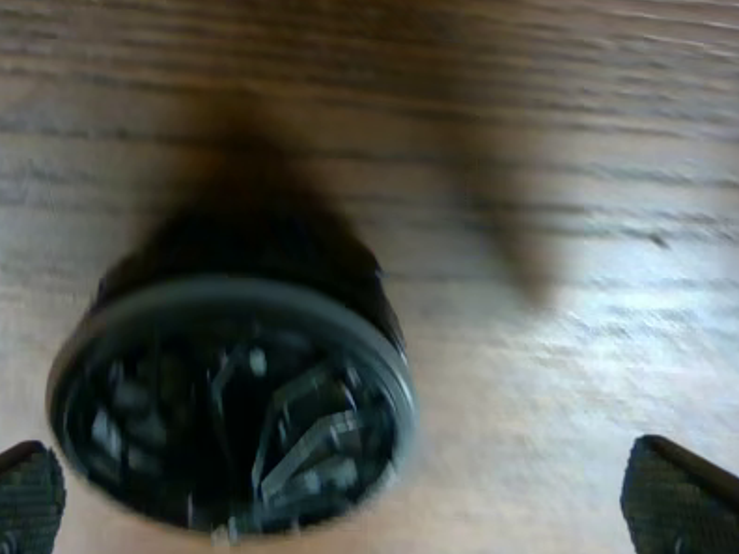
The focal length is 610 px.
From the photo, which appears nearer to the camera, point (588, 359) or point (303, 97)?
point (303, 97)

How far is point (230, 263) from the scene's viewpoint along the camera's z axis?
0.082 meters

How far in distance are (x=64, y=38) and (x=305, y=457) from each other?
6.8 centimetres

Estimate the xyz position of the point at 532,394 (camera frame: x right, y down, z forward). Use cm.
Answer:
(3.2, 2.3, 12.1)

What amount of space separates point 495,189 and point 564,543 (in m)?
0.099

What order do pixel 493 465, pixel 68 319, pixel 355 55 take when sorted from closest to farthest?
pixel 355 55, pixel 68 319, pixel 493 465

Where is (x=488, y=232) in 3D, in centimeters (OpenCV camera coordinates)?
(1.9, -0.7, 9.9)

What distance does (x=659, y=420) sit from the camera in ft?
0.416

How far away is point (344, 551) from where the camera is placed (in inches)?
5.79

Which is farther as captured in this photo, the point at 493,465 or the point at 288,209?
the point at 493,465

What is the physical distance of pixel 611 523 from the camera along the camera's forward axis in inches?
5.76

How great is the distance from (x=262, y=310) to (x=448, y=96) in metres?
0.040

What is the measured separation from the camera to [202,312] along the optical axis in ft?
0.260

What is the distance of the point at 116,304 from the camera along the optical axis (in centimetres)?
8.1

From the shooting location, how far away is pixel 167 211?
0.307 feet

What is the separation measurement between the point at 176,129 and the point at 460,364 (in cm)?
6.5

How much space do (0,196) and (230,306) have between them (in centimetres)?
4.4

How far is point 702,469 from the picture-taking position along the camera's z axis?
3.22 inches

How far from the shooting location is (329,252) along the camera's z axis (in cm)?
9.7

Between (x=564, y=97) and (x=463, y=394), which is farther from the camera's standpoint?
(x=463, y=394)

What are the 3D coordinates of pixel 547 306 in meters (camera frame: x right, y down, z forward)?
(0.031, 0.005, 0.109)

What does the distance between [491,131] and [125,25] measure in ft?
0.175

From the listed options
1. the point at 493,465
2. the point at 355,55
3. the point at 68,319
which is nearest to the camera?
the point at 355,55
